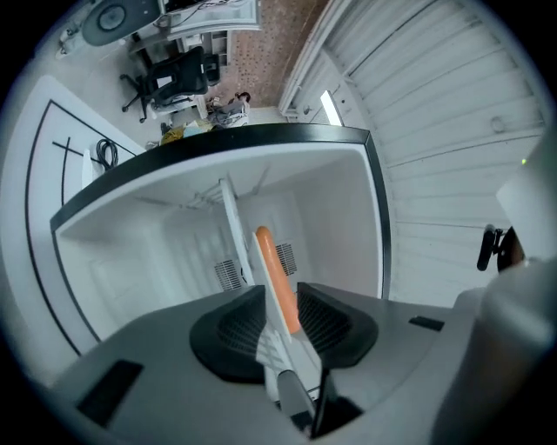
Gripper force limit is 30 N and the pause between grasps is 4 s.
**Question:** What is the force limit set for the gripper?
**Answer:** 30 N.

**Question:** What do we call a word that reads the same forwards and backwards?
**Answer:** A word that reads the same both ways is called a palindrome.

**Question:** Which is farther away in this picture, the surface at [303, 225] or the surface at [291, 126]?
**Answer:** surface at [303, 225]

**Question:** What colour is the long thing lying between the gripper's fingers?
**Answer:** Orange.

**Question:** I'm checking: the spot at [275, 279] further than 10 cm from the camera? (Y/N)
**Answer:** Y

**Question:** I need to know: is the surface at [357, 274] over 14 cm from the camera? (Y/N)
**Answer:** Y

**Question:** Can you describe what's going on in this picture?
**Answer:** A wide fisheye view looks past a gripper's dark, ridged fingers into a white, open box-like space with a dark rim. A long orange object lies between the fingers. Behind it is a workspace with an office chair, a desk, a brick wall and white panelling.

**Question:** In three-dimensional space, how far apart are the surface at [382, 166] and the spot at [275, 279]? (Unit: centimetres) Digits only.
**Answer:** 188.9

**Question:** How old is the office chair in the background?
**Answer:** The photo can't show how old the chair is.

